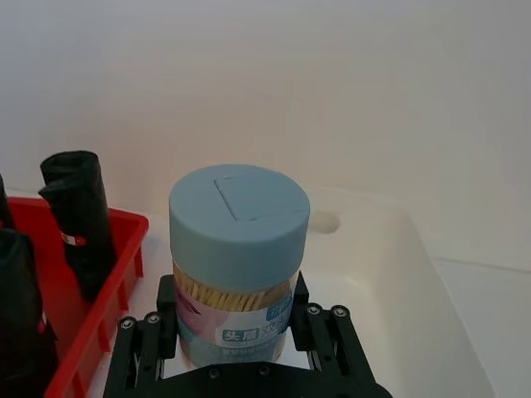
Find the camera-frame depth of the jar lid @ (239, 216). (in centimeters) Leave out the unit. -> 10.8
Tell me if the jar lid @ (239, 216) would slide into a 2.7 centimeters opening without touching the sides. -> no
